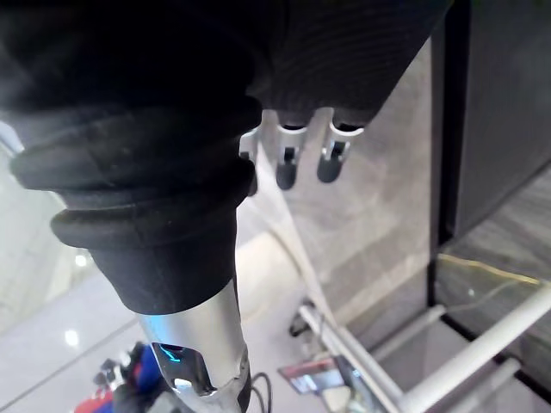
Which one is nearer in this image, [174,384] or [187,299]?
[187,299]

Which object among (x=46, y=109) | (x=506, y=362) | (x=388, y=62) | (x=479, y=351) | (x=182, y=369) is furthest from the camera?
(x=506, y=362)

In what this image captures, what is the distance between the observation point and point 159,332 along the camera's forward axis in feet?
0.268

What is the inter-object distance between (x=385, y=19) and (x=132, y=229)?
0.241 ft

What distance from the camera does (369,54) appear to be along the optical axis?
2.61 inches

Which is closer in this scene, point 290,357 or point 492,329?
point 492,329

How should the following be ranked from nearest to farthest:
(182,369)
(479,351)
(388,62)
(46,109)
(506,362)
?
(46,109), (388,62), (182,369), (479,351), (506,362)

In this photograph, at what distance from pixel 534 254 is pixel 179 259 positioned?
1.189m

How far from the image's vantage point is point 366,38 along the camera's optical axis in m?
0.061

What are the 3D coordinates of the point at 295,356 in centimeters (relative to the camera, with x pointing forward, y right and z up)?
(120.5, 11.5, -63.7)

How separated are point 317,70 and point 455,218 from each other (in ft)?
1.079

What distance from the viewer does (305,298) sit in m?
1.037

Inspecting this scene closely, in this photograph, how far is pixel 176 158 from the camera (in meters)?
0.052

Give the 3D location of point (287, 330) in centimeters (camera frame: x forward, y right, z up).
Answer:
(108.3, 6.8, -46.6)

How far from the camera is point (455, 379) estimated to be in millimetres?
769

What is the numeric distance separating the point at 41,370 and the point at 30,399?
0.423 ft

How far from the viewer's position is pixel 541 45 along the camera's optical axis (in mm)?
245

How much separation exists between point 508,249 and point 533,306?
20.6 cm

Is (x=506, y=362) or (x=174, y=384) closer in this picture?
(x=174, y=384)

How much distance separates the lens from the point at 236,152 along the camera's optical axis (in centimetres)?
6.6

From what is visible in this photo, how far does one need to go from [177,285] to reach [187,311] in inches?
0.48

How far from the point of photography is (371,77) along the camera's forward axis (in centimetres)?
7.5

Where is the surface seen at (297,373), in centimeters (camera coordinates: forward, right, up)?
(95.0, 9.7, -56.4)
